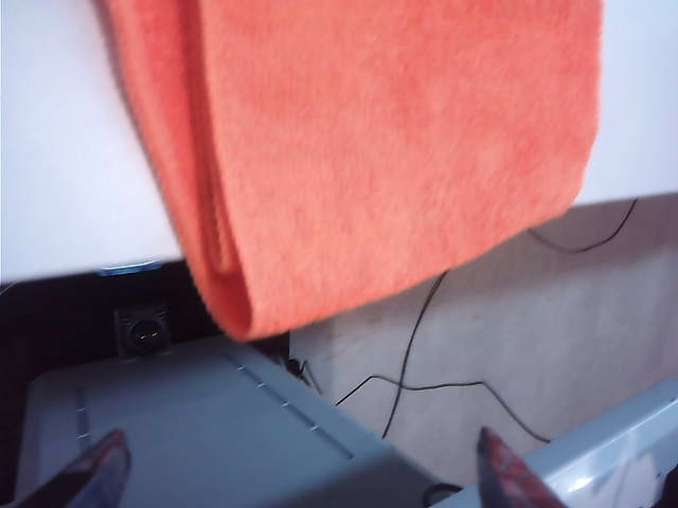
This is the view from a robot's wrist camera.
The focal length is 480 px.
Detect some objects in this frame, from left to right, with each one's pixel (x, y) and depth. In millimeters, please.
1. small black camera: [141, 330], 729 mm
2. gray metal box: [210, 422], 545 mm
3. orange cloth: [311, 160], 131 mm

